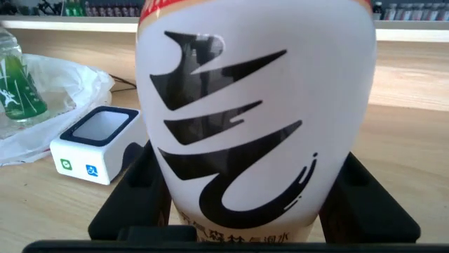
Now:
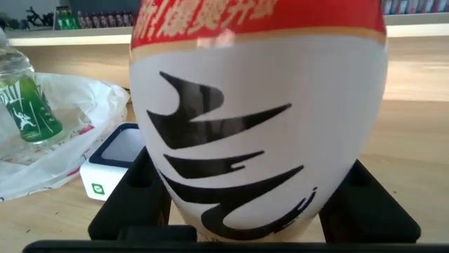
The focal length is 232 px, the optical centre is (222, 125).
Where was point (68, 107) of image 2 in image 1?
[56, 90]
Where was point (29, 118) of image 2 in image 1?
[13, 96]
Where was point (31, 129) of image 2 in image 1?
[15, 107]
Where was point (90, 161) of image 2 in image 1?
[61, 137]
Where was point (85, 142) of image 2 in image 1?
[64, 122]
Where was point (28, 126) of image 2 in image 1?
[12, 103]
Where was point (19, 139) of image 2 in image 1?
[4, 116]
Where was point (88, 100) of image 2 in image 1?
[74, 84]
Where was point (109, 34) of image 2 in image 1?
[99, 21]
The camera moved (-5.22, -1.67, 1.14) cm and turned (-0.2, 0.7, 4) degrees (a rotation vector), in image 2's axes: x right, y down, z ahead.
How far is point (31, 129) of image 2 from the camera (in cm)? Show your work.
Match in image 1: (15, 107)
Lens distortion: small
With the camera's turn undone = (15, 107) rotated by (0.2, -0.7, -4) degrees = (9, 121)
Disparity in x = 9 - 31 = -22 px
Pixels from centre = 9 - 222 = -213 px
Depth = (focal length * move right - pixels from centre * move ahead) / disparity = (232 * (-5.22) - (-213) * 1.14) / (-22) = (-1211.04 - (-242.82)) / (-22) = -968.22 / (-22) = 44.0 cm
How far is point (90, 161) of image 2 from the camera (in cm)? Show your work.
Match in image 1: (61, 137)
Lens distortion: small
With the camera's turn undone = (61, 137) rotated by (0.2, -0.7, -4) degrees = (58, 148)
Disparity in x = 58 - 90 = -32 px
Pixels from centre = 58 - 222 = -164 px
Depth = (focal length * move right - pixels from centre * move ahead) / disparity = (232 * (-5.22) - (-164) * 1.14) / (-32) = (-1211.04 - (-186.96)) / (-32) = -1024.08 / (-32) = 32.0 cm
